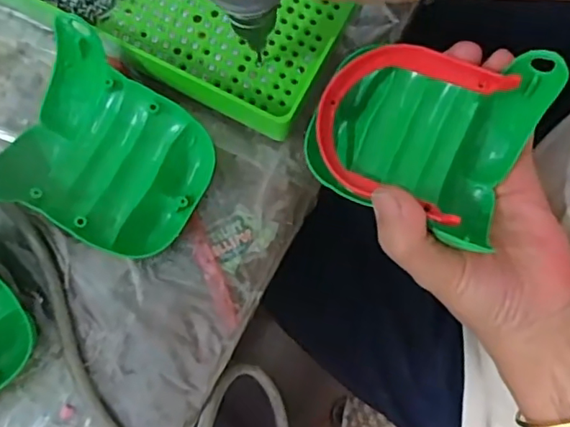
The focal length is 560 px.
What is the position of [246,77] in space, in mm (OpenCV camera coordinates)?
(-20, -72, 295)

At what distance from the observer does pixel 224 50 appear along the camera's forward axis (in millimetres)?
297

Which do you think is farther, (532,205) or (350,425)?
(350,425)

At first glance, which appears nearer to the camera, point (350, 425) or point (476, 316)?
point (476, 316)

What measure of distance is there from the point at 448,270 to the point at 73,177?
0.18 m

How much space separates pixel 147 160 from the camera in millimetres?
280

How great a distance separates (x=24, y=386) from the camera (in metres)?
0.28

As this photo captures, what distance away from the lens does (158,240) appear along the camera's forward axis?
0.28 meters

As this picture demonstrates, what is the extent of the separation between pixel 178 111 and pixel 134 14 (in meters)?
0.07

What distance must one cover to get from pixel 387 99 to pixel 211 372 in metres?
0.16

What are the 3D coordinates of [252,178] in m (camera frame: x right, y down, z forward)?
(-0.017, -0.019, 0.304)

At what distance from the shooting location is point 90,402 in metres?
0.28

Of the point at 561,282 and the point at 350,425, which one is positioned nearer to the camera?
the point at 561,282

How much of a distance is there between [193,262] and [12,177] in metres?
0.10

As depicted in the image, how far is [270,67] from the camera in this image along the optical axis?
0.974 feet

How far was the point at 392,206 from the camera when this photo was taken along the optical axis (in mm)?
239

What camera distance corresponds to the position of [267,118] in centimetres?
29.1

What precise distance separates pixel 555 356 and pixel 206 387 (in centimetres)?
17.1

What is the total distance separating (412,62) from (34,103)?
20.0cm

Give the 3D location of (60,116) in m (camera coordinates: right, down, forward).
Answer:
(-0.119, -0.052, 0.296)

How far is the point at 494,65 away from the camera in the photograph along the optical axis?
25.5cm
